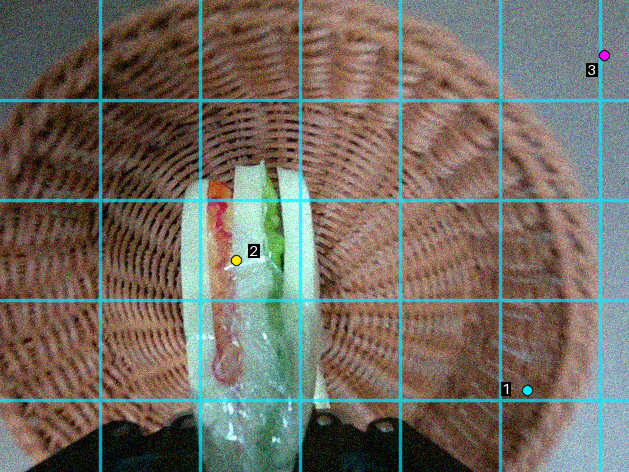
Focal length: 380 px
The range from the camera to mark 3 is 19.5 cm.
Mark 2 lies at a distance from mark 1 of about 15.5 cm.
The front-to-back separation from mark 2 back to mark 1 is 2.9 cm.
